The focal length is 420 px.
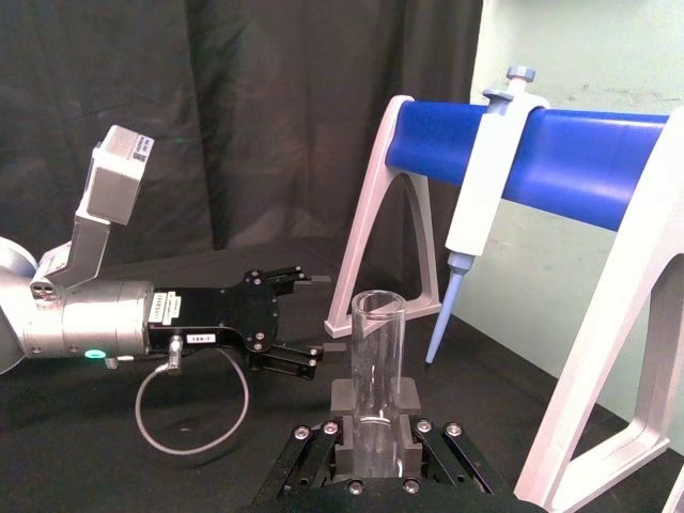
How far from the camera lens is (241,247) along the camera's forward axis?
2.561 feet

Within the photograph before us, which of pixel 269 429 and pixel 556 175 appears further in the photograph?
pixel 269 429

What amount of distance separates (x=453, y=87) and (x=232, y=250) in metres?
0.50

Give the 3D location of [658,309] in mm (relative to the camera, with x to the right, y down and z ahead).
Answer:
(221, 36, 290)

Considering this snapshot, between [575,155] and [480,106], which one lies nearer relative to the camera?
[575,155]

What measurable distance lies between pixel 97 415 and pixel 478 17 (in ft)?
2.66

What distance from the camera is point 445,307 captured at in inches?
13.46

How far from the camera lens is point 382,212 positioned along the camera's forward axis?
873 millimetres

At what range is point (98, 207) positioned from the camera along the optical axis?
0.759 ft

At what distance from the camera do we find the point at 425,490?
0.10 metres

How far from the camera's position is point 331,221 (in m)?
0.85

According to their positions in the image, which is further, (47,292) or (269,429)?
(269,429)

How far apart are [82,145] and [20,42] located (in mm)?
139

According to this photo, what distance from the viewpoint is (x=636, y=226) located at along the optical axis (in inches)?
9.14

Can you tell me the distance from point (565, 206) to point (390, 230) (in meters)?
0.63

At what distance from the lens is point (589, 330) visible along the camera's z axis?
0.25 metres

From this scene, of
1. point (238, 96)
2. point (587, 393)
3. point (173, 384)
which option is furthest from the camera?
point (238, 96)

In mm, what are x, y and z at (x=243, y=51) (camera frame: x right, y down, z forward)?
(-156, -327, 665)

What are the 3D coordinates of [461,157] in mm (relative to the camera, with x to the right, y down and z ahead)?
(102, -85, 357)

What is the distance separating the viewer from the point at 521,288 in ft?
2.68

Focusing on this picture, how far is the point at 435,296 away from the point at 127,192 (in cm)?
43.0

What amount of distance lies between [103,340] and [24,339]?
47 mm

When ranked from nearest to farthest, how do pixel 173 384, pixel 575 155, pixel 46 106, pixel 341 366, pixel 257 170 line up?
1. pixel 575 155
2. pixel 173 384
3. pixel 341 366
4. pixel 46 106
5. pixel 257 170
